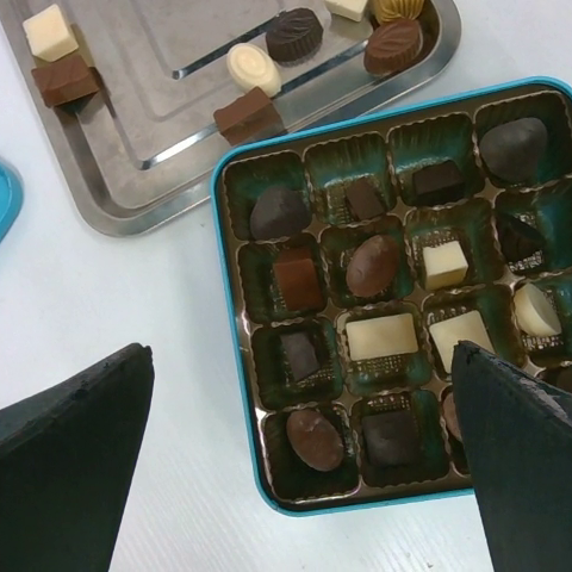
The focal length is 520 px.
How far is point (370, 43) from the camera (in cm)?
29.9
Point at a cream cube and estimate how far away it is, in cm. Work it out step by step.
Position in the image: (48, 30)
Endpoints: (29, 45), (68, 25)
Apparent size = sqrt((68 - 29)^2 + (45 - 25)^2) = 44 px
True size: about 2.9 cm
Distance from the camera = focal length * true size / apparent size = 520 * 2.9 / 44 = 34.3 cm
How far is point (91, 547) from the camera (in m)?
0.106
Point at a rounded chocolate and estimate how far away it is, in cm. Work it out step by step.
Position in the image: (315, 437)
Endpoints: (296, 454), (332, 426)
Apparent size = sqrt((332 - 296)^2 + (454 - 426)^2) = 46 px
True size: about 2.5 cm
Distance from the camera = focal length * true size / apparent size = 520 * 2.5 / 46 = 28.3 cm
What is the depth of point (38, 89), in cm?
33.4
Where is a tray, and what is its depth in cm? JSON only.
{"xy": [381, 145], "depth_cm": 26.1}
